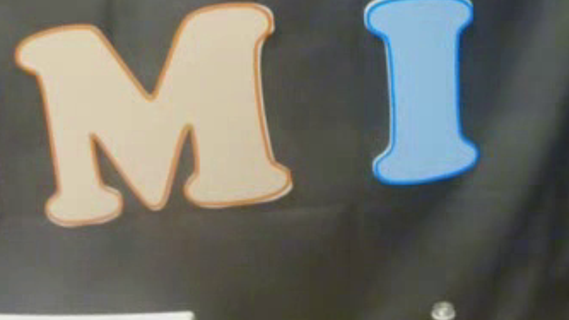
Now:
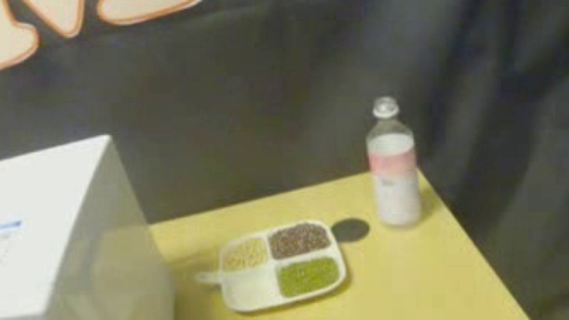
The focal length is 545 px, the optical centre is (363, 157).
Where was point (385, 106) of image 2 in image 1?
[443, 311]
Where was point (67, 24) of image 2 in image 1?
[153, 198]
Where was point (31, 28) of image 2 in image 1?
[118, 193]
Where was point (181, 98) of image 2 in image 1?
[252, 278]
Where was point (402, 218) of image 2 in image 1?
out of view
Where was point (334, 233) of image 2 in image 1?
out of view
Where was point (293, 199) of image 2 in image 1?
out of view
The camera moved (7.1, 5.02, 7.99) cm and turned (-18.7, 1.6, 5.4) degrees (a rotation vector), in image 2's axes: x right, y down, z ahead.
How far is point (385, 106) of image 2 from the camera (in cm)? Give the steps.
Same point in image 1: (443, 311)
Lens distortion: too large to triangulate
Estimated depth ~ 65.7 cm
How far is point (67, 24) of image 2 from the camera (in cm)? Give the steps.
Same point in image 1: (153, 198)
Lens distortion: too large to triangulate
Estimated depth ~ 61.9 cm
